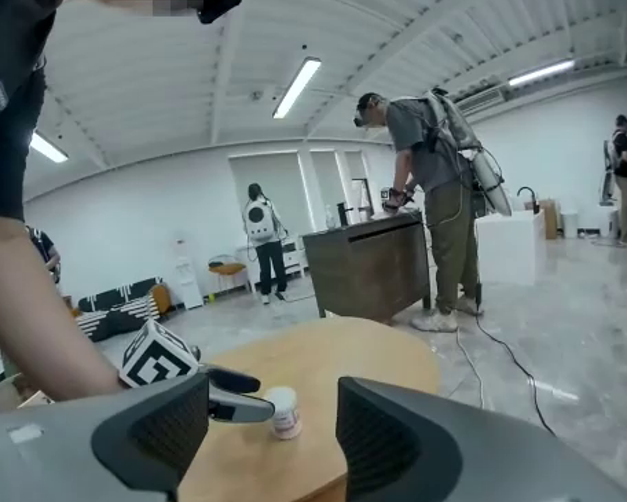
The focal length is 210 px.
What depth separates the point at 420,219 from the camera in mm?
1514

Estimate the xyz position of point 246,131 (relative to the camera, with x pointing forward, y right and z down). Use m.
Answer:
(3.536, -1.151, -2.260)

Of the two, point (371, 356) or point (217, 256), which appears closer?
point (371, 356)

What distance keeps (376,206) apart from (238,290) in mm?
3891

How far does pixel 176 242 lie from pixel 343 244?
287.9cm

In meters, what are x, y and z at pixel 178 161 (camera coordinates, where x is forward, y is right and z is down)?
(3.074, -2.282, -1.647)

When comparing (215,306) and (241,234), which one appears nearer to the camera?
(215,306)

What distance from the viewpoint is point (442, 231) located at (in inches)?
47.26

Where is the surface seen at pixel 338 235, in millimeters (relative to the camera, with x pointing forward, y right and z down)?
(1162, 139, -83)

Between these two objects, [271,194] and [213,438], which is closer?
[213,438]

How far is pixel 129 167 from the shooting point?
8.662 feet

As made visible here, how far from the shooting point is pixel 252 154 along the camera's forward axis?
3.81 metres

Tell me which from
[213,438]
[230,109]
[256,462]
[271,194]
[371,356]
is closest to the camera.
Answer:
[256,462]

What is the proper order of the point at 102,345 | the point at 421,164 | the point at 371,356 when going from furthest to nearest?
the point at 102,345 → the point at 421,164 → the point at 371,356

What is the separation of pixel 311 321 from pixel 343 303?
59.3 cm

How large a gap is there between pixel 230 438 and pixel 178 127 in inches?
151.49

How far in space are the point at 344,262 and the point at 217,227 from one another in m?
2.90

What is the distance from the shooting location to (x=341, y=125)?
14.359ft

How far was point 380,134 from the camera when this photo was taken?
15.566 feet

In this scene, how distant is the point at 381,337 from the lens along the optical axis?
1.753ft

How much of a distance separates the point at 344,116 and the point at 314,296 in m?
3.63

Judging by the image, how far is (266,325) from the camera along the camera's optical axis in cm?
185.3

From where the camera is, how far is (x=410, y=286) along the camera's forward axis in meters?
1.43
